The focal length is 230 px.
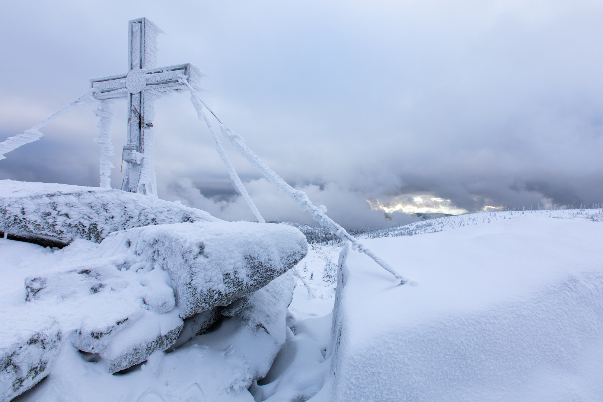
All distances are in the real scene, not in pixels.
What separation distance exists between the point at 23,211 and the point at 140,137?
2.04 m

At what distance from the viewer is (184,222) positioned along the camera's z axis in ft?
10.8

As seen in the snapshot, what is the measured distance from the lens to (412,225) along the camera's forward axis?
26.9 meters

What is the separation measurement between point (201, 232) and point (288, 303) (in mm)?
1979

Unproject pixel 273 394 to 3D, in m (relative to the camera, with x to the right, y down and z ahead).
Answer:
(-0.25, 1.78, 2.10)

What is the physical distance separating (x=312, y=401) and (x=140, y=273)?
68.9 inches

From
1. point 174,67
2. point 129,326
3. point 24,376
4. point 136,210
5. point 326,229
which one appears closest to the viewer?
point 24,376

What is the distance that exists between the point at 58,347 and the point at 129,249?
957mm

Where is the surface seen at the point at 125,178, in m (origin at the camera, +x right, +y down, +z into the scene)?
(-3.06, -0.39, 3.97)

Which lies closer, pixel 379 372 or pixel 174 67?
pixel 379 372

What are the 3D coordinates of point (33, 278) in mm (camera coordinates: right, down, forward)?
(-1889, 550, 1608)

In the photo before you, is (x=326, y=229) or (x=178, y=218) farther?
(x=178, y=218)

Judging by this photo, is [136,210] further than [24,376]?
Yes

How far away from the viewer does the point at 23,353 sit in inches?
48.4

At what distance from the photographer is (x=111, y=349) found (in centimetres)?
148

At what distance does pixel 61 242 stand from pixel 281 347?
274cm

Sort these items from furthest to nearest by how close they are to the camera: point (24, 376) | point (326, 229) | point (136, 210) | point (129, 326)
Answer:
point (136, 210) > point (326, 229) > point (129, 326) > point (24, 376)

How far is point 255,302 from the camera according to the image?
114 inches

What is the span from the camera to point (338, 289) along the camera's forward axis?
2.96 m

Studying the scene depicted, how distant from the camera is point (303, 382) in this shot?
218cm

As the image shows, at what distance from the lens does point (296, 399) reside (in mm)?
2010

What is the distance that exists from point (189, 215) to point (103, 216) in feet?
3.14

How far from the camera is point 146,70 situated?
13.0ft
